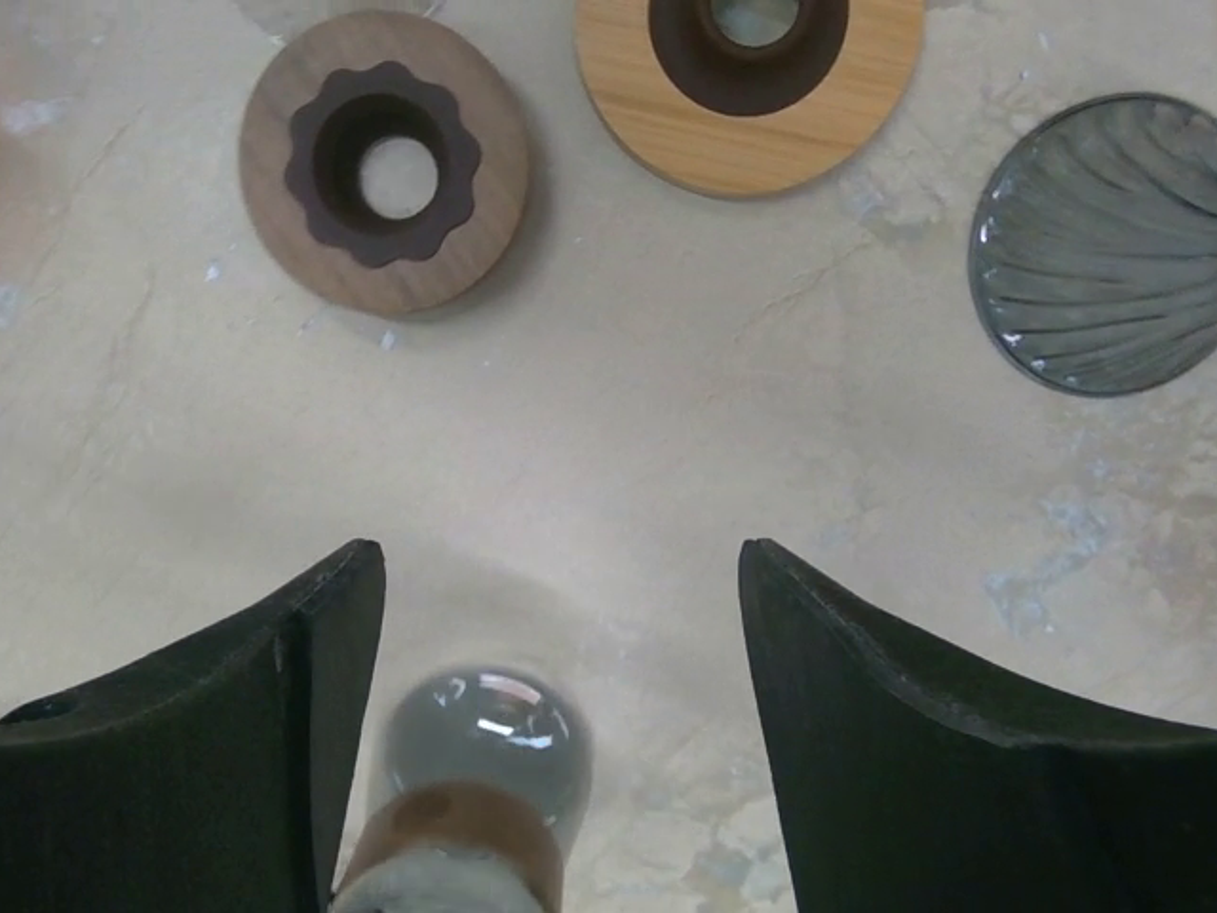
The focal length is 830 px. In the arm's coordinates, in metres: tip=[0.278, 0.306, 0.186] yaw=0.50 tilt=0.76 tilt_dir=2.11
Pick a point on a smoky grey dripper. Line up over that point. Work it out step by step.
Smoky grey dripper: pixel (1143, 244)
Spot straight below the gripper: (582, 447)
Gap right in the picture ≈ 0.202 m
Gap up in the picture ≈ 0.074 m
Picture right, in the arm's axes = (cos(yaw), sin(yaw)) = (cos(0.50), sin(0.50)) = (0.878, 0.479)
Picture up, in the arm's axes = (-sin(yaw), cos(yaw)) = (-0.479, 0.878)
Move = gap right × picture right + gap up × picture up = 0.202 × (0.878, 0.479) + 0.074 × (-0.479, 0.878) = (0.142, 0.162) m
Target = tip + move = (0.278, 0.306) + (0.142, 0.162) = (0.420, 0.468) m
Length of the move = √(0.142² + 0.162²) = 0.215 m
Lined up before the move (within 0.02 m)? 0.215 ≥ 0.02, so no
